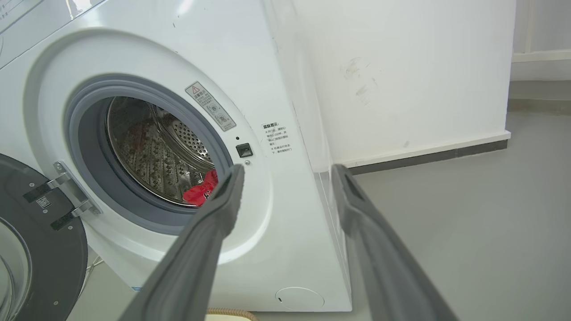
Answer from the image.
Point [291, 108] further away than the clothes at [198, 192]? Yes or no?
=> No.
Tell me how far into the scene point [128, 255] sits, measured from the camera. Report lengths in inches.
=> 20.9 in.
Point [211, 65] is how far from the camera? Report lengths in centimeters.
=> 27.6 cm.
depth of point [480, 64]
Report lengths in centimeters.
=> 73.0 cm.
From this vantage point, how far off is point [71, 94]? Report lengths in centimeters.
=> 35.5 cm.
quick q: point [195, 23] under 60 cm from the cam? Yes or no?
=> Yes.
